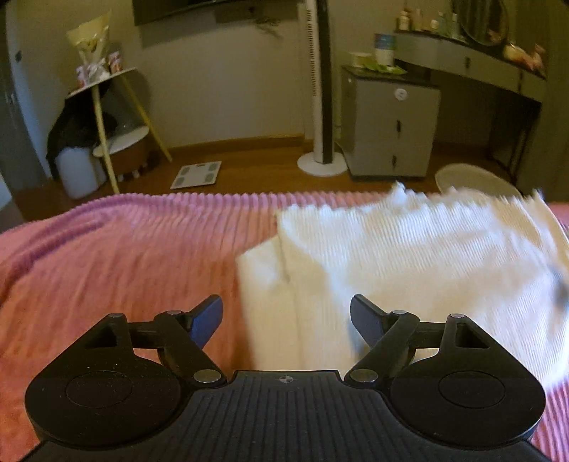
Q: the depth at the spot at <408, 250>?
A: Looks like 0.255 m.
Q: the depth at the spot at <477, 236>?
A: Looks like 0.258 m.
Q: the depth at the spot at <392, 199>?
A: Looks like 0.310 m.
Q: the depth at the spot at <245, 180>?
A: Looks like 1.373 m.
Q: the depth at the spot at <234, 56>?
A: Looks like 1.245 m.
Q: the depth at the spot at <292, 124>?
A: Looks like 1.553 m.
